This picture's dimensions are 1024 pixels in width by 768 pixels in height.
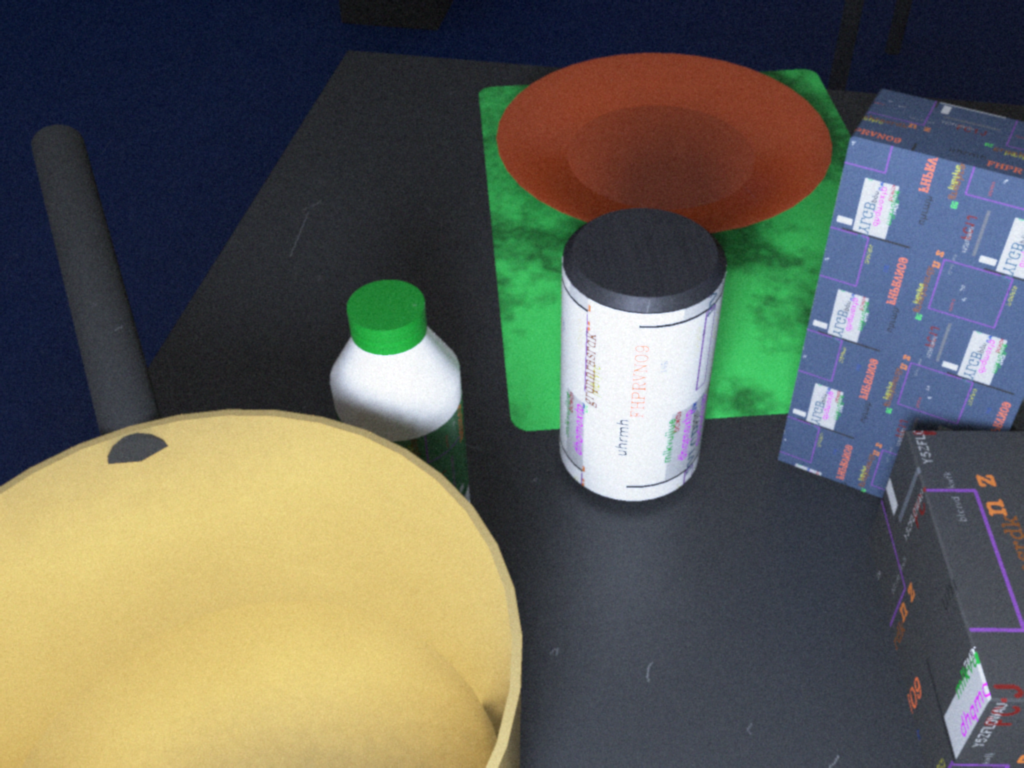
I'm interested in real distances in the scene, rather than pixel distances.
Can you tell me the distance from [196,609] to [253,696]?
48mm

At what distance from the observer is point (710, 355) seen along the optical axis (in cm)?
45.8

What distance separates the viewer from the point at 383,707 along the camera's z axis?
0.430 metres

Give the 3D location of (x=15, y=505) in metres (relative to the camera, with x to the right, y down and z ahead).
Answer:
(-0.169, 0.041, 0.374)

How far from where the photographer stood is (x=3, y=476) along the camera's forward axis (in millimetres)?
1348

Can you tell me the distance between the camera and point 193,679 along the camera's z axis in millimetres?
441

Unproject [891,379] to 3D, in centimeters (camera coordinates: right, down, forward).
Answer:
(15.8, -0.2, 45.6)

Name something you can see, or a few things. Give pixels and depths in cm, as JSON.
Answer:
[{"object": "can", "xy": [637, 350], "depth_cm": 43.3}]

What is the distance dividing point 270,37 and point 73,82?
376mm

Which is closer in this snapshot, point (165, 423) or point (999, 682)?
point (999, 682)

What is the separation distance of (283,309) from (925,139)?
35.2 cm

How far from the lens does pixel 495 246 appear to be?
0.642 metres

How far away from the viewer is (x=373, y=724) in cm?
42.5

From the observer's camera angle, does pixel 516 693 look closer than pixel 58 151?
Yes

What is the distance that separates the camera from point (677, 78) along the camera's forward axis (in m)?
0.749

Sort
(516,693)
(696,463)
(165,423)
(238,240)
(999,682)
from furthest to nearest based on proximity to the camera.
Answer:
(238,240) → (696,463) → (165,423) → (999,682) → (516,693)

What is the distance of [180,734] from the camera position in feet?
1.390

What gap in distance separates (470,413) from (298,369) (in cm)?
9.7
